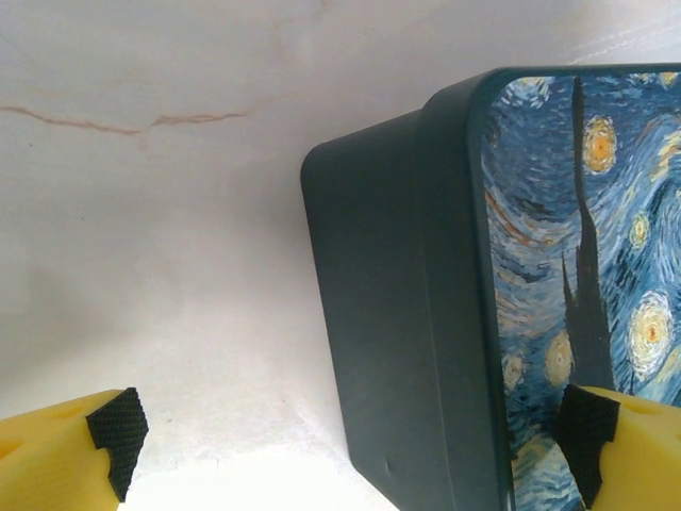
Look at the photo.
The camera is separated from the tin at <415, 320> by 9.9 cm.
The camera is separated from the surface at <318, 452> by 14.9 cm.
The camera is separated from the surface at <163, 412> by 12.2 cm.
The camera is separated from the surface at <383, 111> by 15.2 cm.
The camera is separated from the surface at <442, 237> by 8.5 cm.
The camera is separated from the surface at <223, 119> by 12.4 cm.
